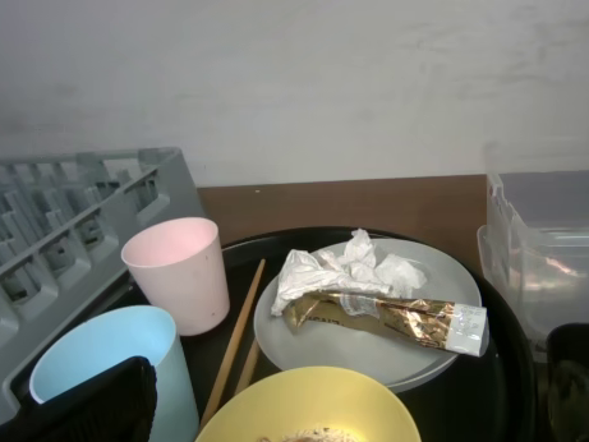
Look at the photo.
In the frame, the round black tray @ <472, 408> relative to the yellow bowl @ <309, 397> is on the right.
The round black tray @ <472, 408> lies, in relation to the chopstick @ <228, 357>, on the right side of it in the image.
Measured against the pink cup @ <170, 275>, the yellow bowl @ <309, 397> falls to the right in the image.
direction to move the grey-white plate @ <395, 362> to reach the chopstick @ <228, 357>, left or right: left
